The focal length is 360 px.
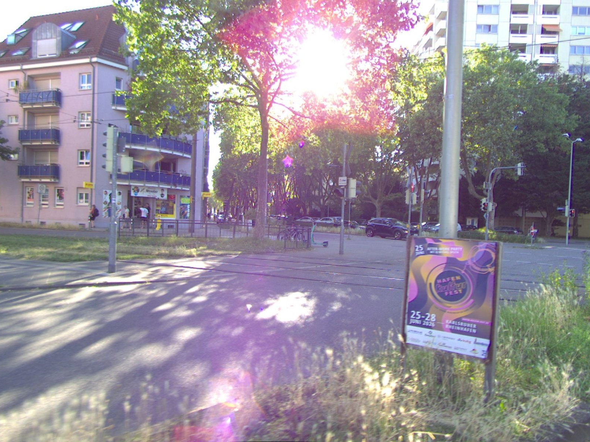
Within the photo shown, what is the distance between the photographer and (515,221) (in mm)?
57441

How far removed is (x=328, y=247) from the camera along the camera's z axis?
16.8m

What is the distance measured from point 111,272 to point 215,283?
2477mm

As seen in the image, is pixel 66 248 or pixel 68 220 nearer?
pixel 66 248

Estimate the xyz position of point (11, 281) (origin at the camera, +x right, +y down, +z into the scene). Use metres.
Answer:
(-5.39, 1.10, 6.64)

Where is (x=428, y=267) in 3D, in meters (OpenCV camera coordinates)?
(1.07, 0.37, 2.97)

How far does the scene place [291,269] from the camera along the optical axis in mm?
9953

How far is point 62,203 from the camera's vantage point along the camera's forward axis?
1065 inches

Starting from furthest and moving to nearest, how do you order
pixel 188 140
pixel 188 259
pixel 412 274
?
pixel 188 140, pixel 188 259, pixel 412 274

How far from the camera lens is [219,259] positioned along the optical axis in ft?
37.9

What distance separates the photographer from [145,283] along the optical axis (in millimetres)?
7280

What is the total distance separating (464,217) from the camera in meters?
52.1

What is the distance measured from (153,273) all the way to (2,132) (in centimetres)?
2978

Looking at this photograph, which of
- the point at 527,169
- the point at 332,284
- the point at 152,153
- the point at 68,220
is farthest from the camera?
the point at 527,169

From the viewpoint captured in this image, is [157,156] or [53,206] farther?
[157,156]

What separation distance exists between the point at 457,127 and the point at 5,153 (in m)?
33.2

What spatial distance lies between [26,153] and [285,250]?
2584 cm

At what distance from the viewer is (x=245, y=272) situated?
9248mm

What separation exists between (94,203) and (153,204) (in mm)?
4667

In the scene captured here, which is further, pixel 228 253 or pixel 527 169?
pixel 527 169

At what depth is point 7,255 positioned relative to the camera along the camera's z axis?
1013 centimetres

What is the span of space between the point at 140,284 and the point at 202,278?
1404mm

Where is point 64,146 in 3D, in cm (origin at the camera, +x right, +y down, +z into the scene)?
(-1758, -545, 2692)
